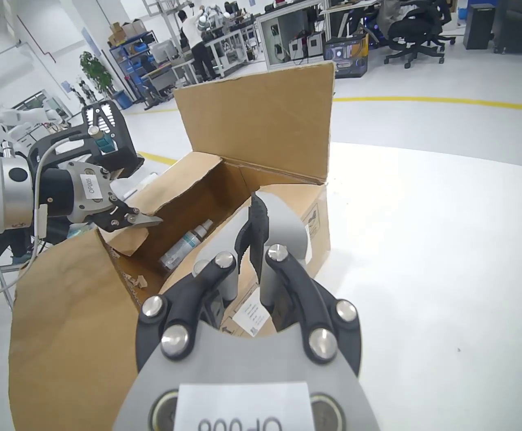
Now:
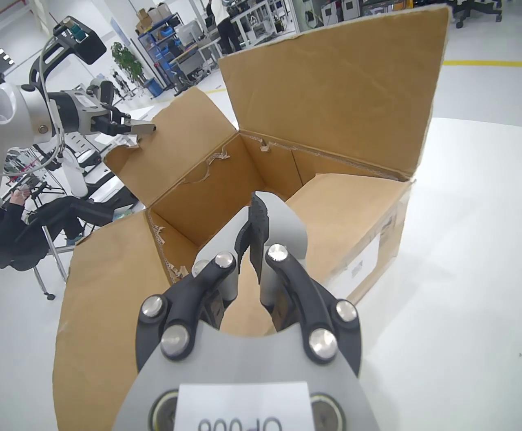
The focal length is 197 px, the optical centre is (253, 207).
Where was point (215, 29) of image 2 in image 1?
[189, 51]
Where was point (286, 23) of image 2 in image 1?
[257, 53]
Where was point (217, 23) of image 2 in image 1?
[190, 45]
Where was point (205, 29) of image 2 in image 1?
[180, 49]
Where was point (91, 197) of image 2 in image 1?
hidden
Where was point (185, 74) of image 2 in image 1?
[157, 90]
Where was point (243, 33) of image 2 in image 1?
[216, 58]
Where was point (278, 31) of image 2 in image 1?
[249, 59]
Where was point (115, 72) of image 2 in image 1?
[81, 81]
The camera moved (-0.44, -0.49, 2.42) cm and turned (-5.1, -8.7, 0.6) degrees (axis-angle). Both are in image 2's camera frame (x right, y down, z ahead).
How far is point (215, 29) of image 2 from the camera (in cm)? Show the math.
Same point in image 1: (189, 51)
Lens distortion: too large to triangulate
Estimated depth ~ 417.1 cm
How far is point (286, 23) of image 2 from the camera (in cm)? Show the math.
Same point in image 1: (257, 53)
Lens distortion: too large to triangulate
Estimated depth ~ 454.7 cm
